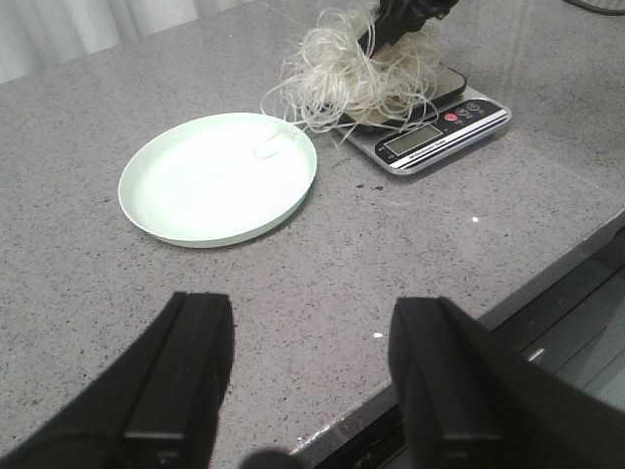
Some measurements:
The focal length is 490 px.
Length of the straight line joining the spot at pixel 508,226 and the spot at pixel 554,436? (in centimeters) Around 35.6 cm.
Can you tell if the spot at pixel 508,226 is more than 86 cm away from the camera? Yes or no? No.
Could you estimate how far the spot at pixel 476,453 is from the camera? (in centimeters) Around 7.9 cm.
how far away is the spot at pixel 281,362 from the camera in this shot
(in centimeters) Around 33.3 cm.
